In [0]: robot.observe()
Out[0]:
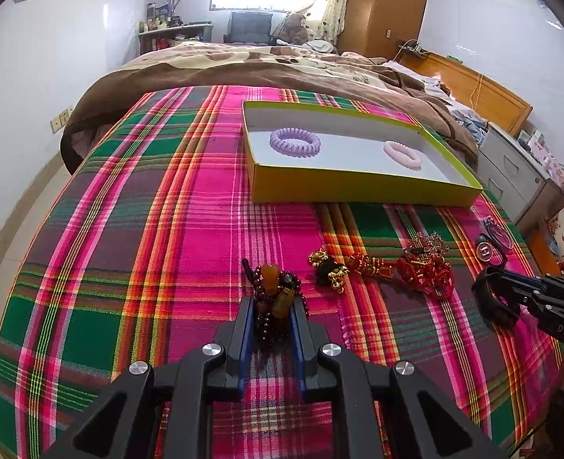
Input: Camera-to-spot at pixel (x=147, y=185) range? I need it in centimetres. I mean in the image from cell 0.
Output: 18.0 cm
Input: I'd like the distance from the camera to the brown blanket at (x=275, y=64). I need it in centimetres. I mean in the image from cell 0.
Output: 78.2 cm
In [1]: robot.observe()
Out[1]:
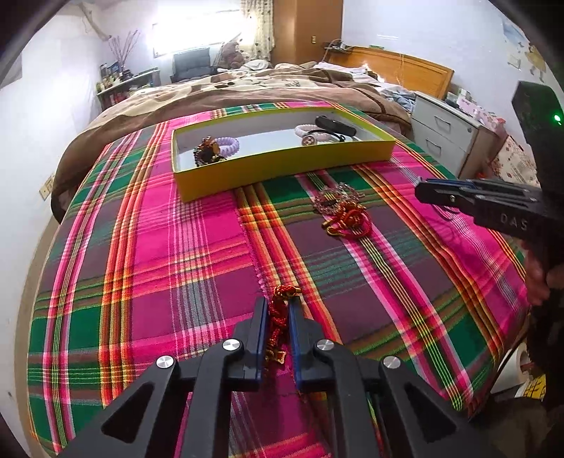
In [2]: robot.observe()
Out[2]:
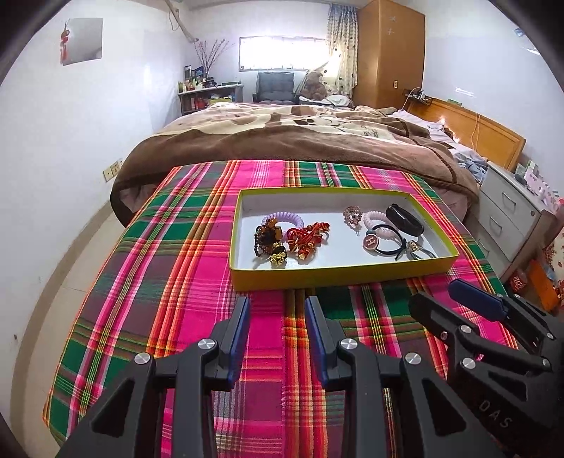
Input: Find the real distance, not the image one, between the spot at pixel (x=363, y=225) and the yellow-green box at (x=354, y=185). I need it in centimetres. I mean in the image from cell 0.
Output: 3.2 cm
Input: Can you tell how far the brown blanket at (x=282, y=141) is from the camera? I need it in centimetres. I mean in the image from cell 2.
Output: 75.4 cm
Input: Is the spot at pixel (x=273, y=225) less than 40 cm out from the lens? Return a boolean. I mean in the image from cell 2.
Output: true
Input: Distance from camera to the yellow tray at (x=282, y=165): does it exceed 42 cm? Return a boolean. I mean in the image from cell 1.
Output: false
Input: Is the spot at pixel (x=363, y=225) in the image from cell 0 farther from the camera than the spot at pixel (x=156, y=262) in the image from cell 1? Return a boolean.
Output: true
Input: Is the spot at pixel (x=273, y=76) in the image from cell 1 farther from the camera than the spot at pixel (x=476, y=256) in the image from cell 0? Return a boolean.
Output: true
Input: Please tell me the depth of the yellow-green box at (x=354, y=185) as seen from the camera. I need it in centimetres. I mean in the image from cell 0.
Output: 18.2 cm
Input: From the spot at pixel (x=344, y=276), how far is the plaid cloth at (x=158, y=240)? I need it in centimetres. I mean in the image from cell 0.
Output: 12.5 cm
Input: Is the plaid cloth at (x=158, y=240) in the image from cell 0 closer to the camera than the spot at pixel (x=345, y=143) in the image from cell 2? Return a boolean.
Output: true
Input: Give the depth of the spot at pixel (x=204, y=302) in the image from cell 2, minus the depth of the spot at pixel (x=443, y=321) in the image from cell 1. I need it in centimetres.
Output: 8.3 cm
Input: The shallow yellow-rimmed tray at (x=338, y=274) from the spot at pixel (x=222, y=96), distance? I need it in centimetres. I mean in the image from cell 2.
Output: 281.6 cm
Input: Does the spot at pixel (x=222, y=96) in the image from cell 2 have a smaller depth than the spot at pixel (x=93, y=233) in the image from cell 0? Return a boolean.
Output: false
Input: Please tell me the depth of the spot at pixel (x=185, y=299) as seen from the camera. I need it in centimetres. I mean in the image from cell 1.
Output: 13.0 cm
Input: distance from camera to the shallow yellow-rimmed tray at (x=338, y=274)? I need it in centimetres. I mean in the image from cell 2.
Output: 20.0 cm
